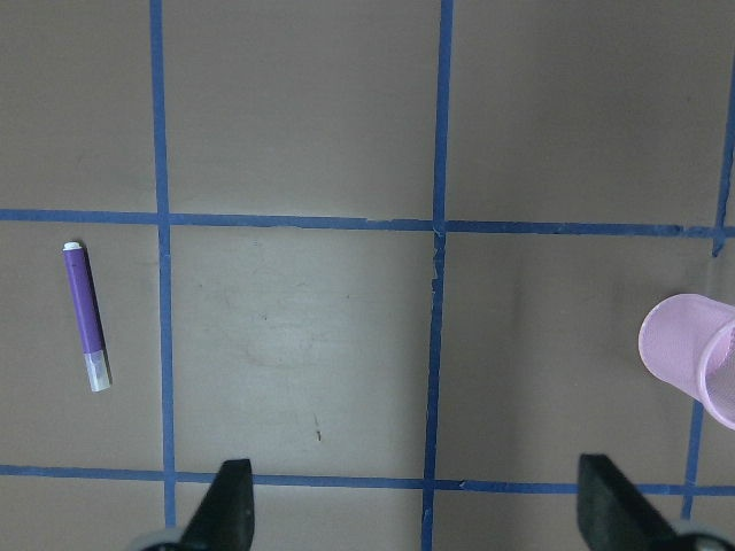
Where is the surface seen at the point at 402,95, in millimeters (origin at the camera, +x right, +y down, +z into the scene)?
(27, -153, 448)

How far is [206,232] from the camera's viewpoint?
1.531ft

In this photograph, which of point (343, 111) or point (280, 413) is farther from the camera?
point (280, 413)

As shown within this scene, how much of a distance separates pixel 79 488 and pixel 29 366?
124mm

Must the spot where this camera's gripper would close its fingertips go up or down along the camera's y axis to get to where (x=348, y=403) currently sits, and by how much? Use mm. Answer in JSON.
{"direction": "down", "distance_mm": 57}

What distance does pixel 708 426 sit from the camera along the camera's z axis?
483mm

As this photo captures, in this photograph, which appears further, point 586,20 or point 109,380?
point 109,380

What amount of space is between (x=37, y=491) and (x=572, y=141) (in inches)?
22.99

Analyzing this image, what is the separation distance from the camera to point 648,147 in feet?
1.479

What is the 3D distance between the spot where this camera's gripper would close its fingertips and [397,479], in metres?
0.359

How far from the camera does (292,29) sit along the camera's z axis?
1.453 ft

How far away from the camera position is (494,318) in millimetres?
473

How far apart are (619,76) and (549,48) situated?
63 millimetres

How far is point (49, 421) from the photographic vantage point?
1.616ft

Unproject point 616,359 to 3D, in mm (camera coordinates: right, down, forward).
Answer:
(219, 74, 476)

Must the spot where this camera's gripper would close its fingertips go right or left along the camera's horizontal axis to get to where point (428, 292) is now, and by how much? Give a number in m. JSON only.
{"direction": "right", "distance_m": 0.039}

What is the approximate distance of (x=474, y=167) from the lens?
0.455 meters

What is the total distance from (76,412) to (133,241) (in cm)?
17.0

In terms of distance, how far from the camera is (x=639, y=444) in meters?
0.486

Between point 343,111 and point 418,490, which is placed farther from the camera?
point 418,490

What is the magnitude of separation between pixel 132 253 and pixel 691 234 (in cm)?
48.8

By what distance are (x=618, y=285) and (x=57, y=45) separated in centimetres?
52.2

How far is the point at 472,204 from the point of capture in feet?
1.508

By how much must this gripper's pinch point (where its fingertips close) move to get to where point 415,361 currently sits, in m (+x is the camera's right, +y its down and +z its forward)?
(0.028, 0.018, 0.319)

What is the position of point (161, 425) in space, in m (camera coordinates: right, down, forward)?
(-0.193, 0.136, 0.491)
